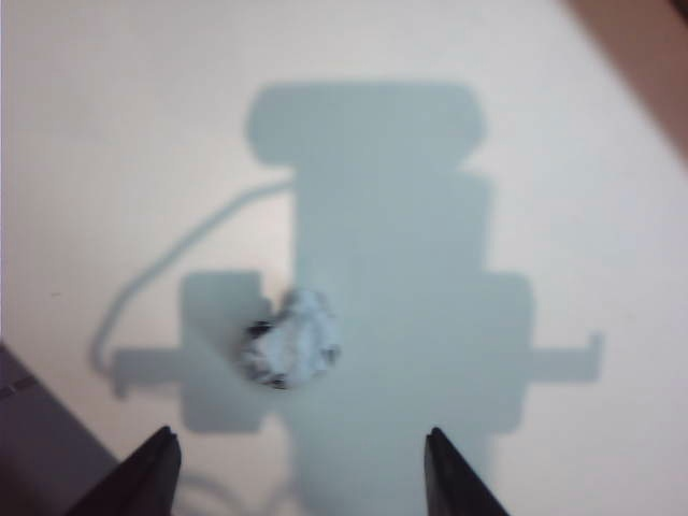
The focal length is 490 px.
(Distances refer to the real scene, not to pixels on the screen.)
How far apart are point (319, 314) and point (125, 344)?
7.8 centimetres

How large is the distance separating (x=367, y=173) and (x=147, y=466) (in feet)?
0.413

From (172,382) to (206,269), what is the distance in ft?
0.154

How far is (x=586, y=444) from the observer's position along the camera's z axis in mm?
197

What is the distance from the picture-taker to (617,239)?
18.7 cm

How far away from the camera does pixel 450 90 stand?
17.9 centimetres

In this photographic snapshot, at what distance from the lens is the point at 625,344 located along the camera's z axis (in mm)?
192

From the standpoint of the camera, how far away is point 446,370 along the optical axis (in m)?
0.193

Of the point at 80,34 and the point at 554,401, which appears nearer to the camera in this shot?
the point at 80,34

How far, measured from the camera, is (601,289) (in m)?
0.189

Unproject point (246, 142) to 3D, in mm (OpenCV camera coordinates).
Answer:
(-38, -42, 180)

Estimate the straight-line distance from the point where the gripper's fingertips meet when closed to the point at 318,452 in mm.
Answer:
108

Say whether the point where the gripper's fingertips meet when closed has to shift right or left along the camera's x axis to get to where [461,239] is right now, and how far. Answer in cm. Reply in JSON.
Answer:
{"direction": "right", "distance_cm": 5.1}

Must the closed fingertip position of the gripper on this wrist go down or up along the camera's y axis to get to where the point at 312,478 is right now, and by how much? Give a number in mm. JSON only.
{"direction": "down", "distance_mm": 52}

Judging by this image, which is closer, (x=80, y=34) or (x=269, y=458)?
(x=80, y=34)

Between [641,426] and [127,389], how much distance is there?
20.4cm

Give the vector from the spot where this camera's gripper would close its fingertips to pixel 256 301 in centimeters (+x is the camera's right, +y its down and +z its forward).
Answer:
(-2.7, -2.0, 9.2)

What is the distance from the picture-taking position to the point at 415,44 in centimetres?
17.6

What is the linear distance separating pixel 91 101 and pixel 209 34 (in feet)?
0.160

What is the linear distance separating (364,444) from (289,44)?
155 mm

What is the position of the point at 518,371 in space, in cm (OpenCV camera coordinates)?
(6.6, 4.5, 19.3)

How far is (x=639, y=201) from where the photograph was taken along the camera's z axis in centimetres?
18.5

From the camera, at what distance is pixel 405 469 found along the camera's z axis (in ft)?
0.648

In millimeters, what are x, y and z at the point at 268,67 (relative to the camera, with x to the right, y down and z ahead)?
(-30, -68, 177)
